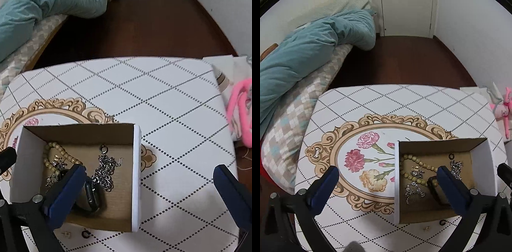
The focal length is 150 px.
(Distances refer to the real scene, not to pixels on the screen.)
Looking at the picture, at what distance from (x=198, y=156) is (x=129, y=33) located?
1.177 m

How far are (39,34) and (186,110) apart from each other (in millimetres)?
674

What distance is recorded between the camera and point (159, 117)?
25.3 cm

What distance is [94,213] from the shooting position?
20.2 centimetres

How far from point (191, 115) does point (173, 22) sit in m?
1.293

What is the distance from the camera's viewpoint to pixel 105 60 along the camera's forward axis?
332 mm

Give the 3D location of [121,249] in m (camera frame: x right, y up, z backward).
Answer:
(-0.014, -0.183, -0.175)

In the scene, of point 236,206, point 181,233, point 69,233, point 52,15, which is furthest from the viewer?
point 52,15

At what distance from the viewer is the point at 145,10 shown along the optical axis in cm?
127.4

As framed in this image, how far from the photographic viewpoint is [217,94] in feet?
0.839

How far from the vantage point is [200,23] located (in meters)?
1.079

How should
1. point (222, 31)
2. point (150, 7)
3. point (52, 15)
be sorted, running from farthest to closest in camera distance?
point (150, 7) > point (222, 31) > point (52, 15)

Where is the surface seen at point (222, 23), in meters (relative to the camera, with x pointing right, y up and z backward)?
(0.750, 0.845, -0.862)

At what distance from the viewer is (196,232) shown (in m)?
0.169

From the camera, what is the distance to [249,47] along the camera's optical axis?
1.945ft

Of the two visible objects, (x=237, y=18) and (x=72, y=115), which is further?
(x=237, y=18)

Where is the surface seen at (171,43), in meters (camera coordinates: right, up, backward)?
(0.314, 0.598, -0.970)

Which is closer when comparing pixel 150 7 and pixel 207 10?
pixel 207 10

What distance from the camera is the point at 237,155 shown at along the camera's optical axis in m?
0.590

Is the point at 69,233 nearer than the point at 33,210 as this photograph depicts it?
No

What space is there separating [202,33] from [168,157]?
1276mm

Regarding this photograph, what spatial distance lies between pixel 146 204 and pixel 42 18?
32.55 inches

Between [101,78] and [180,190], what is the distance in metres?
0.258
